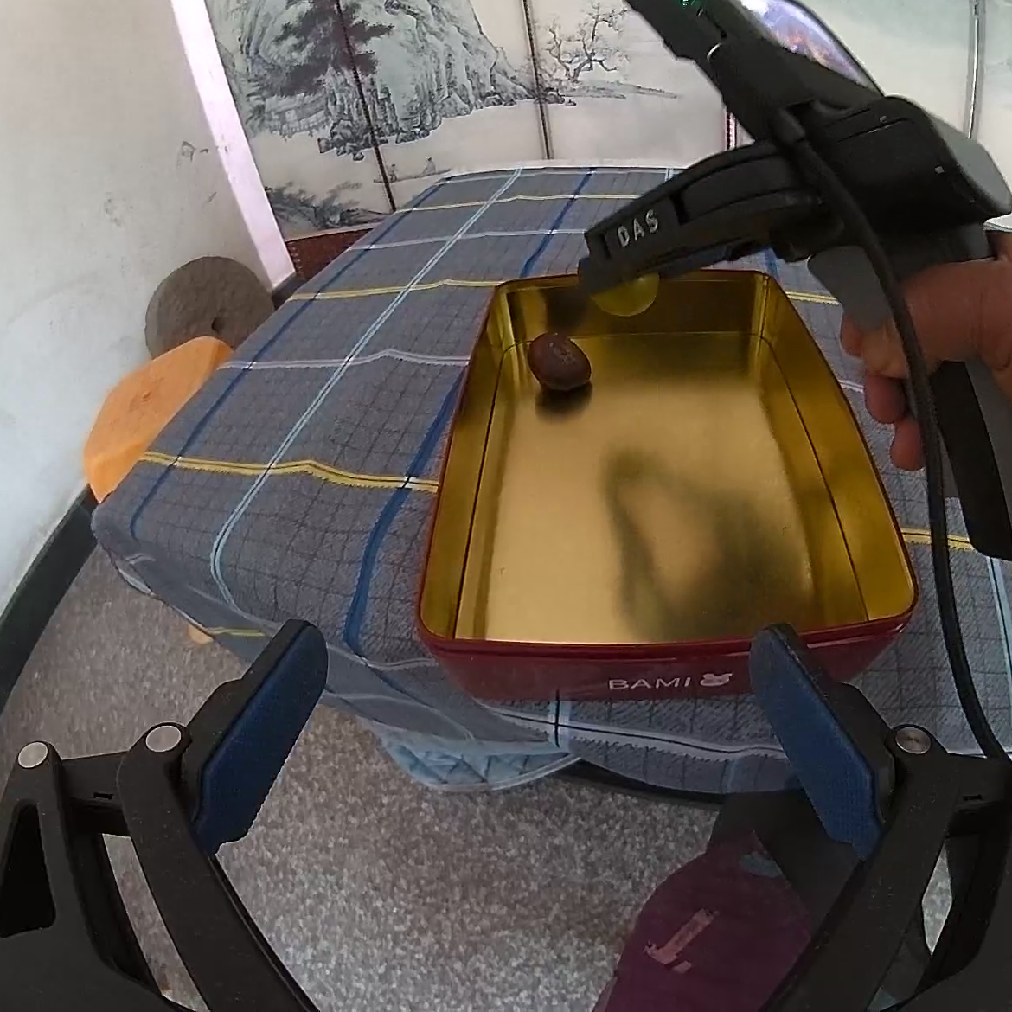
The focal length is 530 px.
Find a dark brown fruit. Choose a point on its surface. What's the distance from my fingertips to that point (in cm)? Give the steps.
Where the fingertips would meet: at (534, 611), depth ~ 13.1 cm
Dark brown fruit: at (560, 365), depth ~ 29.5 cm
Forward = object depth - fingertip depth = 29.5 - 13.1 = 16.4 cm
Right of the fingertips ~ 1.4 cm
Down from the fingertips ~ -9.5 cm
Distance = sqrt(forward**2 + right**2 + down**2) = sqrt(16.4**2 + 1.4**2 + (-9.5)**2) = 19.0 cm
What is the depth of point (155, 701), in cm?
83.5
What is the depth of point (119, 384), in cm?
78.7
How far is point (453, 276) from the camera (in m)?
0.442
